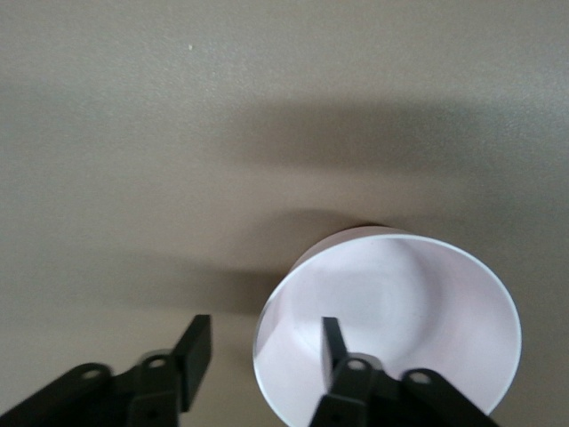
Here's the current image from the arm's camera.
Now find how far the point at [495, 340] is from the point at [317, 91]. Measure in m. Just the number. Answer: 0.141
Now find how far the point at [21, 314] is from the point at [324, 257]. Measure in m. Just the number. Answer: 0.179
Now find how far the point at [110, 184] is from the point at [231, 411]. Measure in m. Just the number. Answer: 0.154
